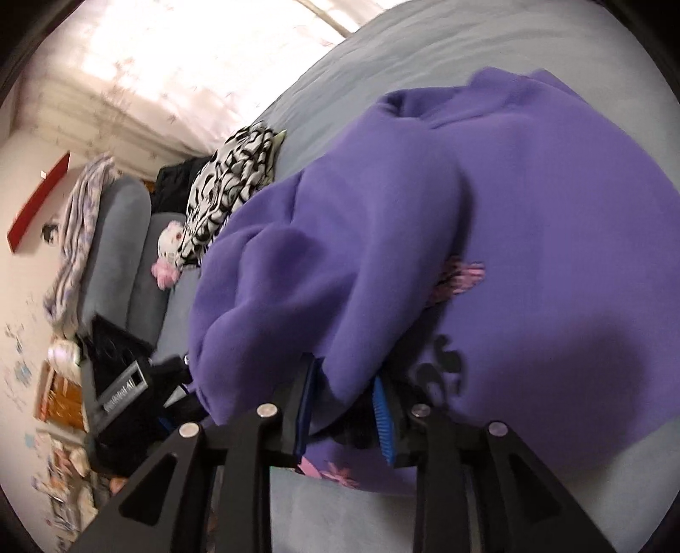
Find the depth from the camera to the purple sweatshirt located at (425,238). From the look of it, the purple sweatshirt located at (425,238) is 0.103 m from the camera.
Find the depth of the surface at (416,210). From the look of it, the surface at (416,210) is 0.105 m from the camera.
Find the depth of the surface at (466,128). From the look of it, the surface at (466,128) is 0.132 m from the camera.
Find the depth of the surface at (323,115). From the look of it, the surface at (323,115) is 0.389 m from the camera.
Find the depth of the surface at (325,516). From the look of it, the surface at (325,516) is 0.112 m from the camera.
